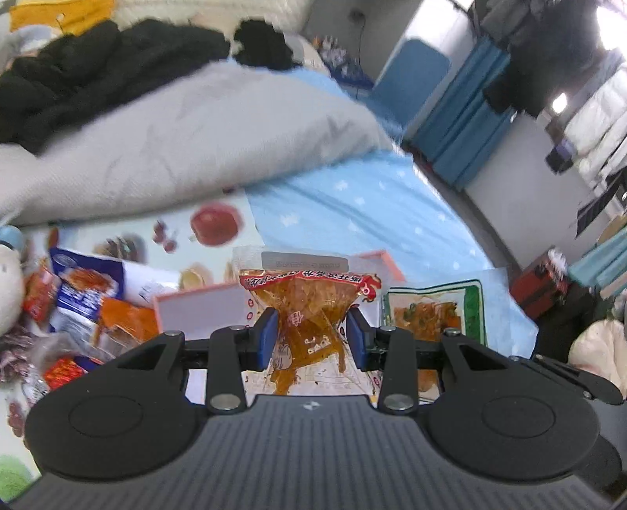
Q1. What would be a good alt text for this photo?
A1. A black two-jawed gripper holds a clear snack packet over a cluttered bed in a small room.

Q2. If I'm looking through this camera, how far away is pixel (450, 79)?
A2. The depth is 188.1 cm.

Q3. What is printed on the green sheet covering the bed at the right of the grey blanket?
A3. The sheet is light blue, with pale stars.

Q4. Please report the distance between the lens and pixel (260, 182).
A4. Maybe 61.1 cm.

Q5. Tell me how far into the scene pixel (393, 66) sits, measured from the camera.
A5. It's 152.5 cm away.

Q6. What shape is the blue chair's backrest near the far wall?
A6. Rectangular with rounded corners

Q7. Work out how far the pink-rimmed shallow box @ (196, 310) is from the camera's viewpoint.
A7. 33.7 cm or so.

